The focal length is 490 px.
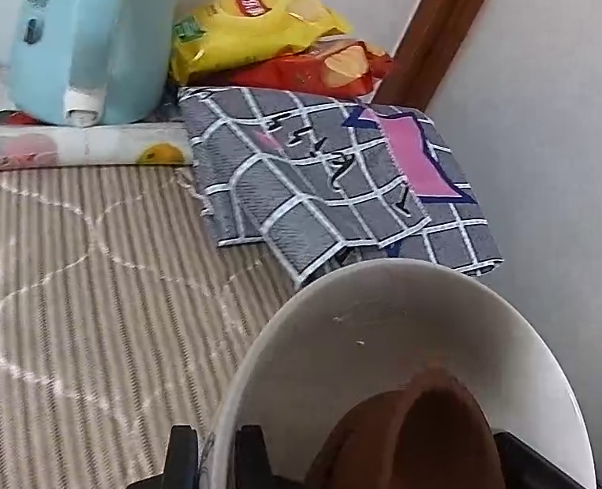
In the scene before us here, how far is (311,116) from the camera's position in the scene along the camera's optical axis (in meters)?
0.397

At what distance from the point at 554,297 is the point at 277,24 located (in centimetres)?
41.7

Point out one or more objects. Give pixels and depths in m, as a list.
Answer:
- white bowl [387,337]: 0.141 m
- striped quilted cover [32,274]: 0.270 m

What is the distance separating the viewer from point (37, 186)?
0.323 m

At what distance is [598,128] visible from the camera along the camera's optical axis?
0.447 meters

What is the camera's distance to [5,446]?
0.635 feet

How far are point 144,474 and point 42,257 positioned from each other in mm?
158

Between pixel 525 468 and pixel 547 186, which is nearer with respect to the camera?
pixel 525 468

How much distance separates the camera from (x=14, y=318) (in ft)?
0.805

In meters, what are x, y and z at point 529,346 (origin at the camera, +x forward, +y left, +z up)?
(0.138, -0.073, -0.029)

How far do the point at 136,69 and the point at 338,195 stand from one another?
0.635ft

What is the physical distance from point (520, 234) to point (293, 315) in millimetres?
521

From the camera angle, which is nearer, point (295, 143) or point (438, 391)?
point (438, 391)

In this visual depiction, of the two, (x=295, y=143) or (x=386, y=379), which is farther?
(x=295, y=143)

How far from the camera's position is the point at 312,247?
306mm

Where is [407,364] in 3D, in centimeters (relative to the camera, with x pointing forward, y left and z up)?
(14.7, -3.4, -3.7)

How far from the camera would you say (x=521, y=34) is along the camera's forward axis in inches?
20.36

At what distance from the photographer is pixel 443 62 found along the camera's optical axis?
62.5 cm
